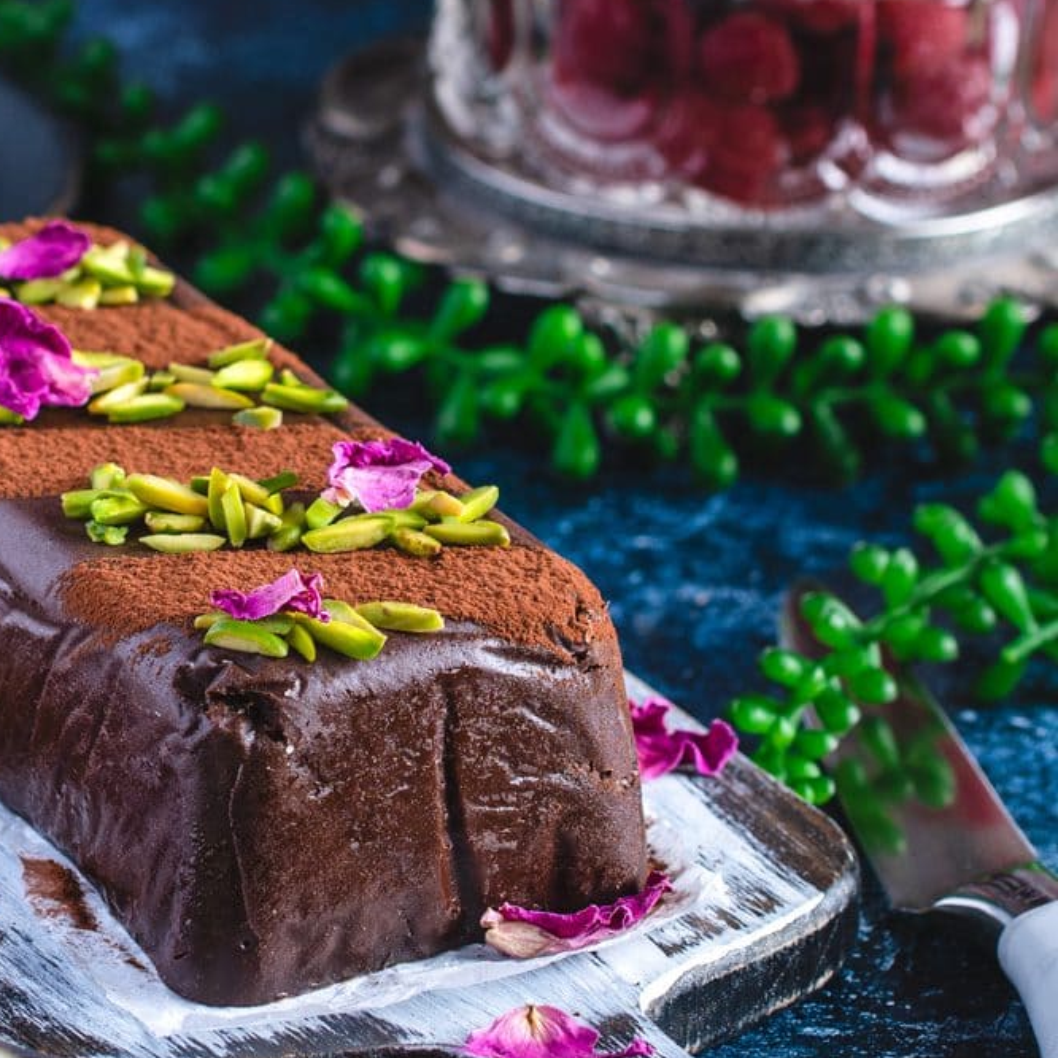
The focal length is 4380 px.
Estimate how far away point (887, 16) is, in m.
0.94
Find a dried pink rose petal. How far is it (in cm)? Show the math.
Location: (547, 1042)
Endpoints: (467, 1038), (653, 1054)
Size in pixels = √((653 − 467)² + (1054 − 1038)²) = 187 px
True size ≈ 3.0 cm
Distance = focal length × true size ÷ size in pixels = 4380 × 3.0 ÷ 187 = 70.3 cm
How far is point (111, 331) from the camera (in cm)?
83.3
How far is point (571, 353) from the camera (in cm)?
90.1
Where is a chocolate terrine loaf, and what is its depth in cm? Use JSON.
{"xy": [127, 668], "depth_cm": 72.2}
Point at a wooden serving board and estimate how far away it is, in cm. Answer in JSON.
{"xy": [286, 1057], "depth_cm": 69.5}
